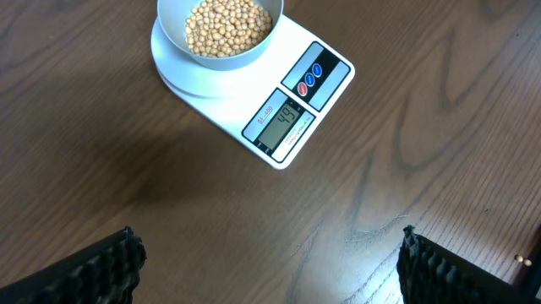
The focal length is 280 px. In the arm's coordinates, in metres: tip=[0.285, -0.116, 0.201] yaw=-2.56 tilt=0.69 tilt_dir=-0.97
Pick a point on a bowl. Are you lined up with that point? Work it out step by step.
Bowl: at (221, 64)
Going straight down, the gripper lands at: (274, 227)
Error right in the image ≈ -0.052 m
Error up in the image ≈ 0.154 m
Image right, in the arm's axes = (cos(yaw), sin(yaw)) = (cos(-2.56), sin(-2.56)) = (-0.836, -0.549)
Image up, in the arm's axes = (-sin(yaw), cos(yaw)) = (0.549, -0.836)
Move = error right × image right + error up × image up = -0.052 × (-0.836, -0.549) + 0.154 × (0.549, -0.836) = (0.128, -0.100) m
Goal = tip + move = (0.285, -0.116) + (0.128, -0.100) = (0.413, -0.216) m
Length of the move = √(0.128² + (-0.100)²) = 0.162 m
Lined up (within 0.02 m)? 0.162 ≥ 0.02, so no
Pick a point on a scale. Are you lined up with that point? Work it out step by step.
Scale: at (267, 100)
Going straight down, the gripper lands at: (274, 227)
Error right in the image ≈ -0.008 m
Error up in the image ≈ 0.136 m
Image right, in the arm's axes = (cos(yaw), sin(yaw)) = (cos(-2.56), sin(-2.56)) = (-0.836, -0.549)
Image up, in the arm's axes = (-sin(yaw), cos(yaw)) = (0.549, -0.836)
Move = error right × image right + error up × image up = -0.008 × (-0.836, -0.549) + 0.136 × (0.549, -0.836) = (0.081, -0.109) m
Goal = tip + move = (0.285, -0.116) + (0.081, -0.109) = (0.366, -0.225) m
Length of the move = √(0.081² + (-0.109)²) = 0.136 m
Lined up (within 0.02 m)? 0.136 ≥ 0.02, so no
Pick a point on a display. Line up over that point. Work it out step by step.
Display: at (286, 117)
Going straight down, the gripper lands at: (274, 227)
Error right in the image ≈ 0.013 m
Error up in the image ≈ 0.117 m
Image right, in the arm's axes = (cos(yaw), sin(yaw)) = (cos(-2.56), sin(-2.56)) = (-0.836, -0.549)
Image up, in the arm's axes = (-sin(yaw), cos(yaw)) = (0.549, -0.836)
Move = error right × image right + error up × image up = 0.013 × (-0.836, -0.549) + 0.117 × (0.549, -0.836) = (0.053, -0.105) m
Goal = tip + move = (0.285, -0.116) + (0.053, -0.105) = (0.338, -0.221) m
Length of the move = √(0.053² + (-0.105)²) = 0.118 m
Lined up before the move (within 0.02 m)? 0.118 ≥ 0.02, so no
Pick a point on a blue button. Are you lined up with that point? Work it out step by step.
Blue button: at (308, 78)
Going straight down, the gripper lands at: (274, 227)
Error right in the image ≈ 0.038 m
Error up in the image ≈ 0.164 m
Image right, in the arm's axes = (cos(yaw), sin(yaw)) = (cos(-2.56), sin(-2.56)) = (-0.836, -0.549)
Image up, in the arm's axes = (-sin(yaw), cos(yaw)) = (0.549, -0.836)
Move = error right × image right + error up × image up = 0.038 × (-0.836, -0.549) + 0.164 × (0.549, -0.836) = (0.058, -0.158) m
Goal = tip + move = (0.285, -0.116) + (0.058, -0.158) = (0.343, -0.274) m
Length of the move = √(0.058² + (-0.158)²) = 0.168 m
Lined up (within 0.02 m)? 0.168 ≥ 0.02, so no
